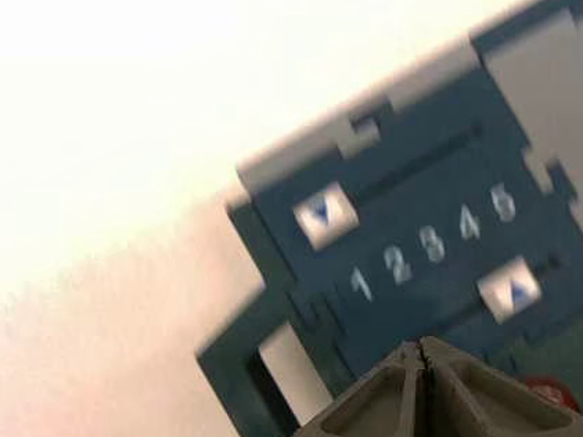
What's the camera's distance to pixel <360, 197>? Answer in a sentence.
The z-distance from the camera to pixel <360, 197> is 22.1 cm.

Report the depth value at pixel <208, 130>. Answer in a sentence.
The depth of pixel <208, 130> is 32.4 cm.

From the camera, how far is pixel <194, 75>? Answer in a sentence.
The depth of pixel <194, 75> is 32.8 cm.

Is pixel <406, 152> set back farther from the camera than pixel <223, 60>? Yes or no?
no

Pixel <331, 235> is how far from the camera? Answer in a sentence.
Pixel <331, 235> is at a depth of 22.2 cm.

